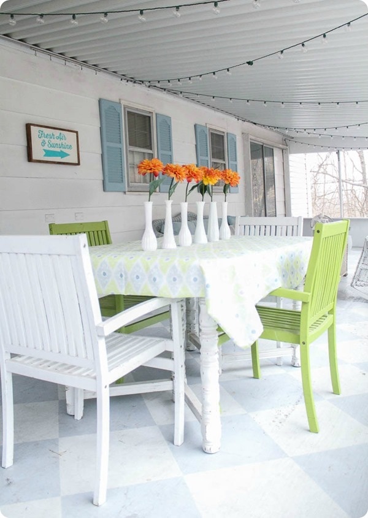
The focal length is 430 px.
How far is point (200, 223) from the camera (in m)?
2.479
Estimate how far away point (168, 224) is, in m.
2.242
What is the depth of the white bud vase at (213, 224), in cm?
265.8
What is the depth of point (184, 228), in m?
2.346
